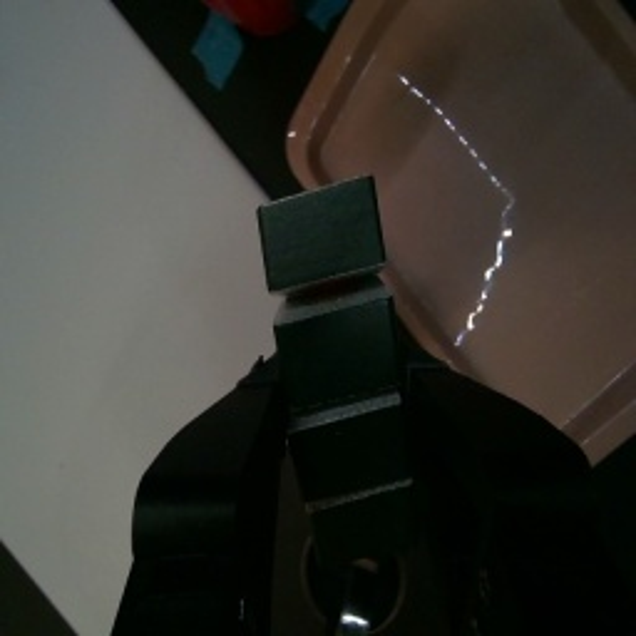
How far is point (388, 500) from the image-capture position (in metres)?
0.107

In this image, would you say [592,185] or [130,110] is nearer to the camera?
[592,185]

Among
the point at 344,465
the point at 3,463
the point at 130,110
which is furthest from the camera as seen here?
the point at 3,463

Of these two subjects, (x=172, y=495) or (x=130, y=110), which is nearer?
(x=172, y=495)

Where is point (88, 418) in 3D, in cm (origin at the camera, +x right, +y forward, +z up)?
(-15.6, 25.8, -5.0)

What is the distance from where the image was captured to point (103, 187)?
23.7cm

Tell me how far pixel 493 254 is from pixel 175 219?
0.604ft

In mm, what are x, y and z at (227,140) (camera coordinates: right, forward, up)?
(-54, 224, 77)

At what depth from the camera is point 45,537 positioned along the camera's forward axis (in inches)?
10.71

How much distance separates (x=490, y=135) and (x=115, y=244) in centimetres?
22.4

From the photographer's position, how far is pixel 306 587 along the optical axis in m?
0.248

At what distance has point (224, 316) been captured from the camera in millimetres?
236

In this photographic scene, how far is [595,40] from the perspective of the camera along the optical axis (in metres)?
0.192

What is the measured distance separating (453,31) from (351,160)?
0.072 metres

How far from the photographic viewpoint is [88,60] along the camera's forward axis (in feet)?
0.753

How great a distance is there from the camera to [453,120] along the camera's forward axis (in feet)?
0.679

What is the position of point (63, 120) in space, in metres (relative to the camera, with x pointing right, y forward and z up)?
(-0.158, 0.236, 0.091)

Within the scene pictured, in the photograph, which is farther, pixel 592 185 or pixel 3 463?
pixel 3 463

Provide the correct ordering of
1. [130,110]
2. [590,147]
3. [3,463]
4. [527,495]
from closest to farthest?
[527,495] < [590,147] < [130,110] < [3,463]

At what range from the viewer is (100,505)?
264 mm

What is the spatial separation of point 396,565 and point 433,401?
6.66 inches

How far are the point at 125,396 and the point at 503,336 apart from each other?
23.4 centimetres

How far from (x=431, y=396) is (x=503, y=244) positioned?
0.139m
